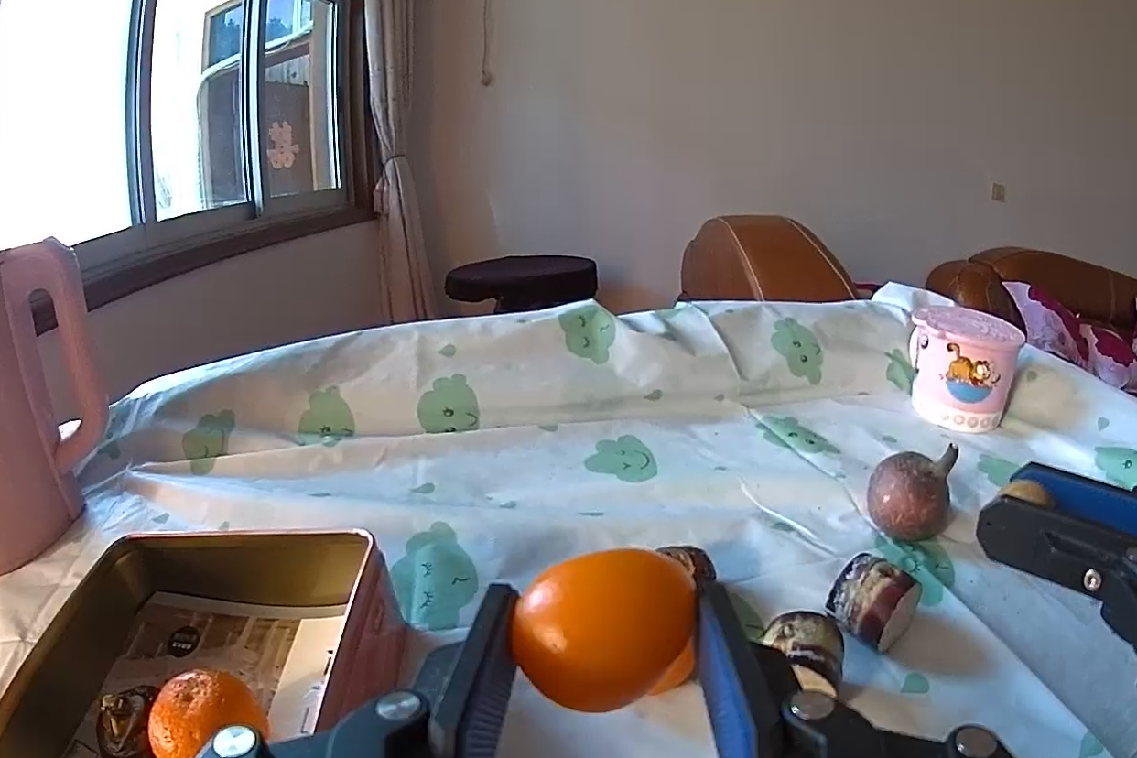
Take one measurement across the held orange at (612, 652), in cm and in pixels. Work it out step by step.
Actual span ≈ 3.2 cm
Edge pixels: (611, 549), (614, 711)
Span in the image = √((614 − 611)² + (711 − 549)²) = 162 px
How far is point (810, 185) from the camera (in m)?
2.169
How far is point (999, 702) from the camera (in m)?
0.167
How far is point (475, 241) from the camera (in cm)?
240.1
